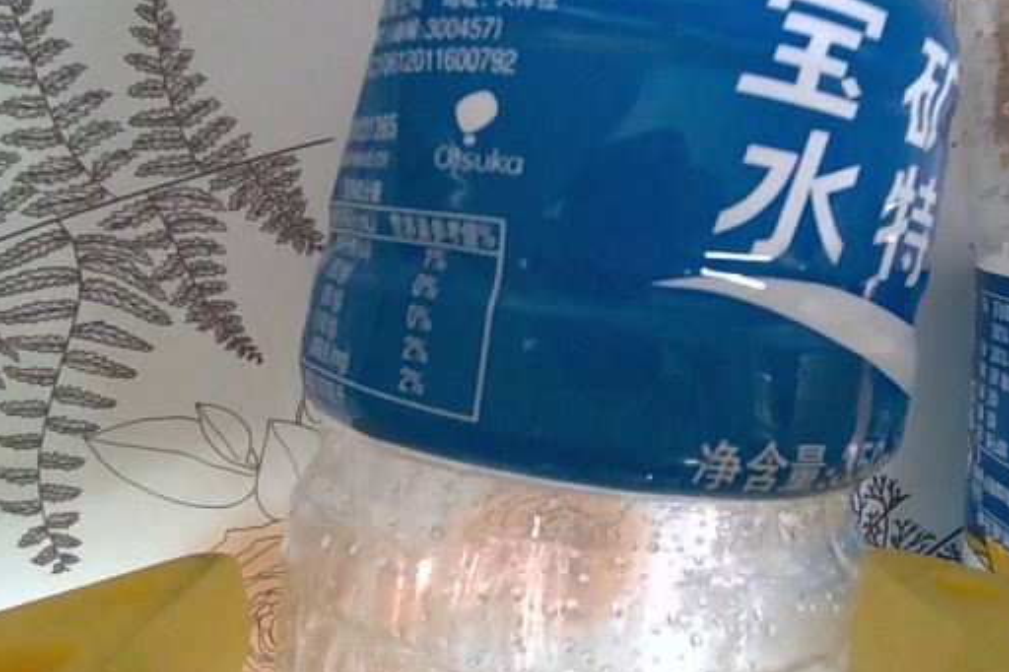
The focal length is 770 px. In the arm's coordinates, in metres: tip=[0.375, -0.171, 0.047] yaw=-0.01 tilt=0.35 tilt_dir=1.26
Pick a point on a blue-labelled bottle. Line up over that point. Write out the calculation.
Blue-labelled bottle: pixel (625, 227)
Spot straight below the gripper: (547, 587)
Offset right in the image ≈ 0.003 m
Offset up in the image ≈ 0.044 m
Image right, in the arm's axes = (cos(yaw), sin(yaw)) = (cos(-0.01), sin(-0.01)) = (1.000, -0.010)
Image up, in the arm's axes = (-sin(yaw), cos(yaw)) = (0.010, 1.000)
Move = offset right × image right + offset up × image up = 0.003 × (1.000, -0.010) + 0.044 × (0.010, 1.000) = (0.003, 0.044) m
New position = tip + move = (0.375, -0.171) + (0.003, 0.044) = (0.378, -0.127) m
Distance to move = √(0.003² + 0.044²) = 0.044 m
Lined up before moving (within 0.02 m)? 0.044 ≥ 0.02, so no
